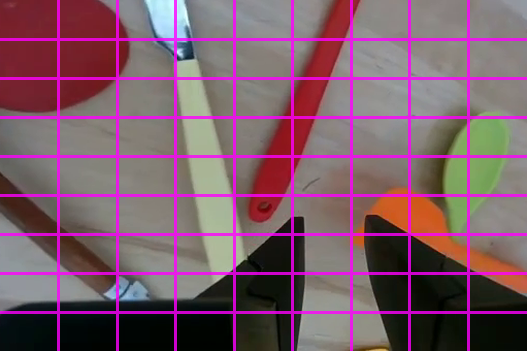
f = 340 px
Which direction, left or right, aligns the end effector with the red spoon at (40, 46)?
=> left
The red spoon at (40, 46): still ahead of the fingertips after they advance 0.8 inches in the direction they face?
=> yes
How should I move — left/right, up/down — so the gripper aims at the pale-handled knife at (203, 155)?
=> 2.2 inches left; 0.3 inches up
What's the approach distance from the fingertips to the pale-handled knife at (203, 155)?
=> 2.1 inches
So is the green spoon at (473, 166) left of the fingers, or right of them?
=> right
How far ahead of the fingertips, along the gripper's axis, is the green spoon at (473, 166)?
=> 3.7 inches
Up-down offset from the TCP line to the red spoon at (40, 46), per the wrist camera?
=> 2.2 inches up
